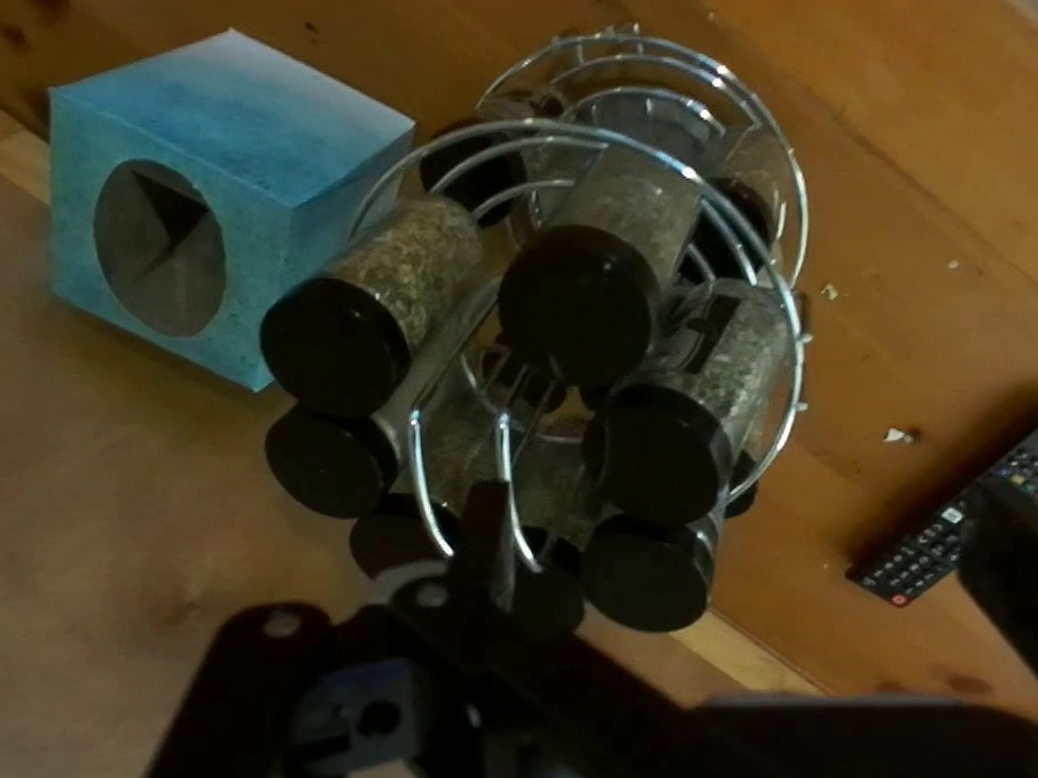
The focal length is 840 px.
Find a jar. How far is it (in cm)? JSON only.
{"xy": [350, 325], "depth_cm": 24.7}
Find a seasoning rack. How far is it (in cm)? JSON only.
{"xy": [615, 49], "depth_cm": 39.7}
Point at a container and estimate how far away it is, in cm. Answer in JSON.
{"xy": [671, 426], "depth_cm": 23.9}
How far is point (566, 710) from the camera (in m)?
0.086
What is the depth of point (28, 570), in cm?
37.9
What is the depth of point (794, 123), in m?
0.402
